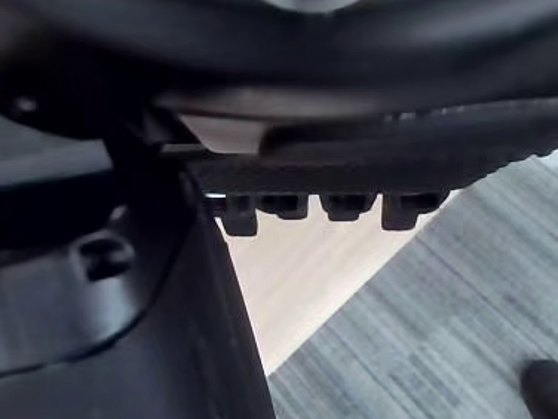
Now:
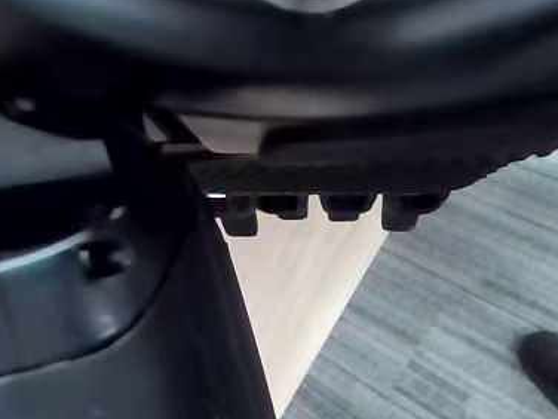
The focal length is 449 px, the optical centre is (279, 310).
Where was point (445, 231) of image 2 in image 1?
[482, 235]
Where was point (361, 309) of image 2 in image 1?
[378, 292]
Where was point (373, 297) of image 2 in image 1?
[394, 284]
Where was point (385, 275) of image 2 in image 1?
[412, 264]
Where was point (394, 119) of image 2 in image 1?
on the gripper
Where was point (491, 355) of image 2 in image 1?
[493, 370]
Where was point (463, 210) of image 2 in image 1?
[508, 220]
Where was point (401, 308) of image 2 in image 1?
[418, 301]
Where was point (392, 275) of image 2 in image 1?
[418, 267]
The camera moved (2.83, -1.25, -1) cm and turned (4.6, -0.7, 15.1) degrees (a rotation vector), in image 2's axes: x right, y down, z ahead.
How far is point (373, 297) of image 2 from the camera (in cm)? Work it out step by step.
In image 1: (394, 284)
Lens distortion: small
Without the rotation = (394, 284) rotated by (-4.6, 0.7, -15.1) degrees = (393, 290)
Shift in x = 393 - 373 = 20 px
Pixels from centre = 393 - 279 = 114 px
Depth = (focal length × move right - pixels from centre × move ahead) / shift = (449 × 2.83 - 114 × (-1)) / 20 = (1270.67 - (-114)) / 20 = 1384.67 / 20 = 69.2 cm
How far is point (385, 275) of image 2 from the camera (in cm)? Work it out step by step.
In image 1: (412, 264)
Lens distortion: small
Without the rotation = (412, 264) rotated by (-4.6, 0.7, -15.1) degrees = (405, 266)
Shift in x = 405 - 385 = 20 px
Pixels from centre = 405 - 279 = 126 px
Depth = (focal length × move right - pixels from centre × move ahead) / shift = (449 × 2.83 - 126 × (-1)) / 20 = (1270.67 - (-126)) / 20 = 1396.67 / 20 = 69.8 cm
